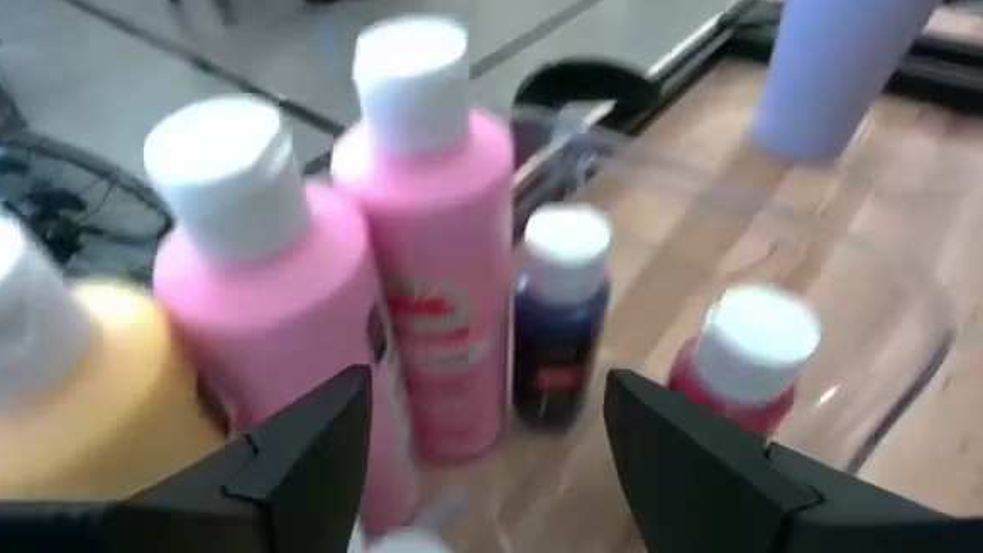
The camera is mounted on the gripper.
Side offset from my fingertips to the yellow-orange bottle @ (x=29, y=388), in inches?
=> 3.2 in to the left, roughly.
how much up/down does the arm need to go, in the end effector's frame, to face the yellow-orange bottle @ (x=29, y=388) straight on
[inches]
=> You need 0.4 in up.
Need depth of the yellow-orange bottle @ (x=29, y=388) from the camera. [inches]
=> I'd estimate 3.6 in.
